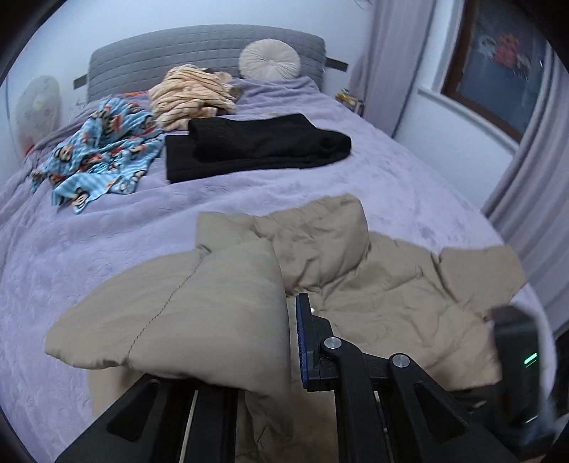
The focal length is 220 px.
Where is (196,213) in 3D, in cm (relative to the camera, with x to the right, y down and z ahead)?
(-14.9, -4.7, 34.9)

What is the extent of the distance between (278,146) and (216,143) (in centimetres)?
16.4

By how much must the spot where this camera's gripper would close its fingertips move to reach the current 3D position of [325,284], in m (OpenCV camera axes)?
(0.049, 0.016, 0.130)

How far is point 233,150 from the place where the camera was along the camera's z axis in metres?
0.447

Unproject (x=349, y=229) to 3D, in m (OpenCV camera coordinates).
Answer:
(0.085, -0.017, 0.282)

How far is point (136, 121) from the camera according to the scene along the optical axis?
1.530 ft

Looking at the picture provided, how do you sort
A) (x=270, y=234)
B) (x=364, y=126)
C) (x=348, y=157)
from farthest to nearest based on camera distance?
1. (x=364, y=126)
2. (x=348, y=157)
3. (x=270, y=234)

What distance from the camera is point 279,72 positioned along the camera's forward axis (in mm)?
1016

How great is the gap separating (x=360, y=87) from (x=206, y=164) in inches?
70.47

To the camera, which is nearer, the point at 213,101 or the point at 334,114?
the point at 213,101

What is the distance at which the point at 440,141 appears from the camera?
3.390 feet

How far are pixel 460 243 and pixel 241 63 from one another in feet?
4.440

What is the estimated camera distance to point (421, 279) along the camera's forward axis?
27.8cm

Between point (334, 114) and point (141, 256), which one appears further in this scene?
point (334, 114)

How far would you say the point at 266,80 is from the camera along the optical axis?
1016mm

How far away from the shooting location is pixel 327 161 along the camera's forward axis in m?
0.534

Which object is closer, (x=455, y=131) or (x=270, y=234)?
(x=270, y=234)

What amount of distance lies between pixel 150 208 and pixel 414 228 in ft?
1.667

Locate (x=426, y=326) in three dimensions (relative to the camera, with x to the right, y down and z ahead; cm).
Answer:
(18.7, 11.1, 23.2)

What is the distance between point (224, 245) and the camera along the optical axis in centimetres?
24.2

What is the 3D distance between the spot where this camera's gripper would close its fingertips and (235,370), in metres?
0.072

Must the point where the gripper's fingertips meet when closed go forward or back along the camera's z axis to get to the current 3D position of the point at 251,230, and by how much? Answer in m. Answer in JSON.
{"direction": "forward", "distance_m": 0.141}

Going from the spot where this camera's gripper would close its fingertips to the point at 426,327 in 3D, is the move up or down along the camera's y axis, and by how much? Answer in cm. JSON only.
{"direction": "down", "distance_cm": 7.8}

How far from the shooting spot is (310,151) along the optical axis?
0.525 metres

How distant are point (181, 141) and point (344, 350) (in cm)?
56.2

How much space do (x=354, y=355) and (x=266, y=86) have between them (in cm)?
115.7

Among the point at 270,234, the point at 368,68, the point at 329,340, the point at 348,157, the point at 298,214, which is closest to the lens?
the point at 329,340
